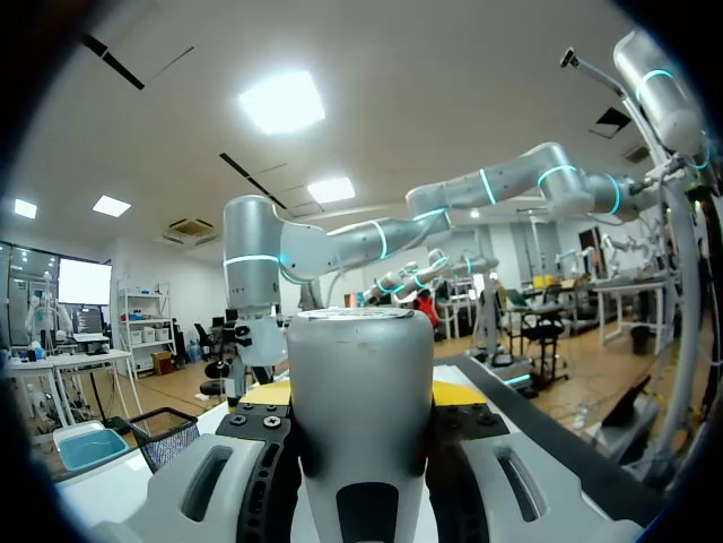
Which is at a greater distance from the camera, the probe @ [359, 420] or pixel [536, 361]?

pixel [536, 361]

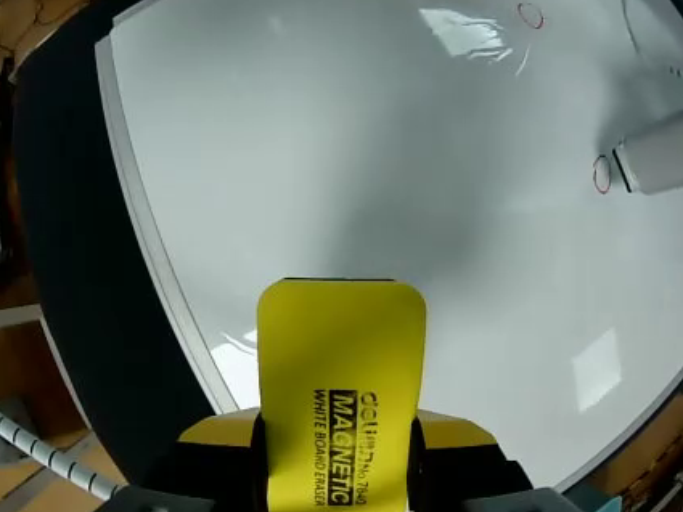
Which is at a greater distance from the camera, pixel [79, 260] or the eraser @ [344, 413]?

pixel [79, 260]

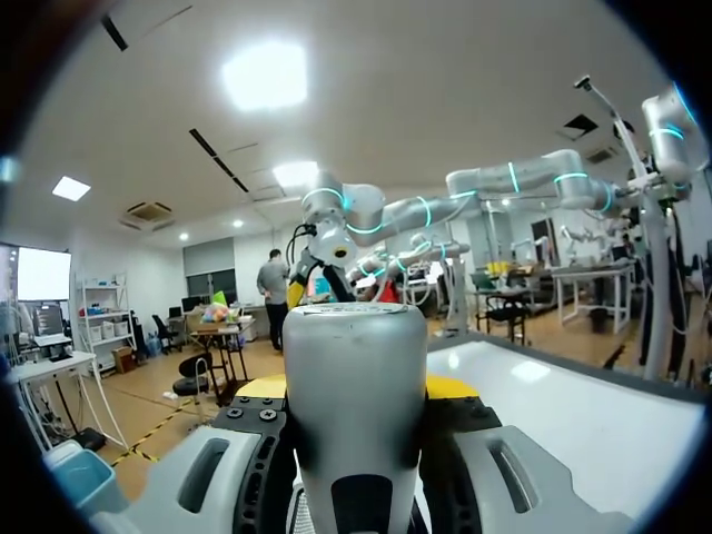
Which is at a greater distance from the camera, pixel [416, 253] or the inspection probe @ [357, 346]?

pixel [416, 253]

